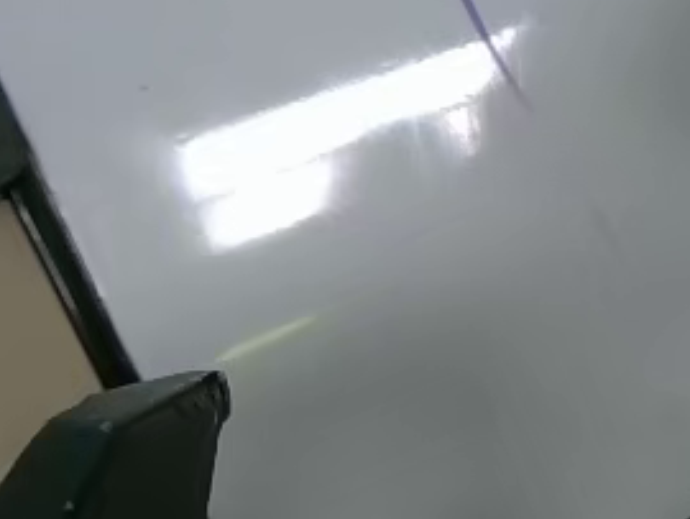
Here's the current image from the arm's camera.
Q1. Give the depth of point (614,333) relative to the camera. Reply in plain English.
A1. About 16.8 centimeters.

Q2. Give the depth of point (136,423) relative to the camera. Reply in plain English.
A2. About 8.3 centimeters.

Q3. Give the depth of point (333,282) relative to the camera. Reply in plain English.
A3. About 15.8 centimeters.

Q4. Give the depth of point (353,14) relative to the camera. Reply in plain English.
A4. About 16.5 centimeters.

Q5. Give the depth of point (502,108) relative to the camera. Reply in plain English.
A5. About 17.1 centimeters.

